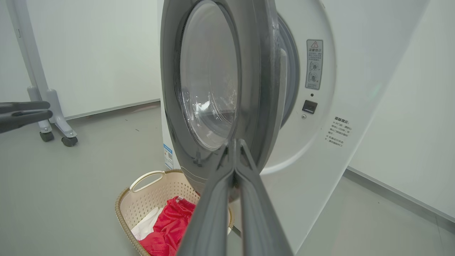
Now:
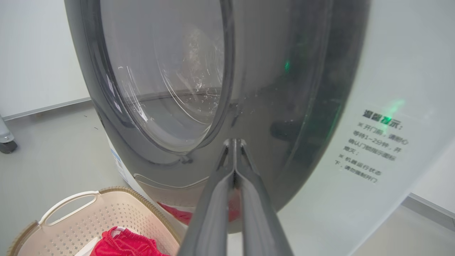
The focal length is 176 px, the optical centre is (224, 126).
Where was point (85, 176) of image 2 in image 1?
[138, 166]
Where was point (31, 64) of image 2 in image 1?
[89, 75]
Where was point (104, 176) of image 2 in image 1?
[152, 166]
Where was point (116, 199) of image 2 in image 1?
[175, 178]
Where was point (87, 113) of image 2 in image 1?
[127, 117]
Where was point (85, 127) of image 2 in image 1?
[128, 128]
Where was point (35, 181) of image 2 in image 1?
[99, 168]
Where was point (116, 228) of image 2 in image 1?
[177, 197]
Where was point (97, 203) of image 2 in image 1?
[162, 180]
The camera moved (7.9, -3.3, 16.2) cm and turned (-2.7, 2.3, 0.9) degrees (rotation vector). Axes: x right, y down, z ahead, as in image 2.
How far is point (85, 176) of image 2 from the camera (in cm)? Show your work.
Same point in image 1: (138, 166)
Lens distortion: small
With the camera's turn undone = (138, 166) rotated by (2.7, -2.3, -0.9) degrees = (131, 160)
Shift in x = 131 - 85 = 46 px
Pixels from centre = 131 - 224 = -93 px
Depth = (focal length · move right - pixels from centre · move ahead) / shift = (176 · 7.9 - (-93) · 16.2) / 46 = (1390.4 - (-1506.6)) / 46 = 2897 / 46 = 63.0 cm
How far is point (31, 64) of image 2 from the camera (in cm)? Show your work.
Same point in image 1: (89, 75)
Lens distortion: too large to triangulate
Depth by eye ≈ 75.5 cm
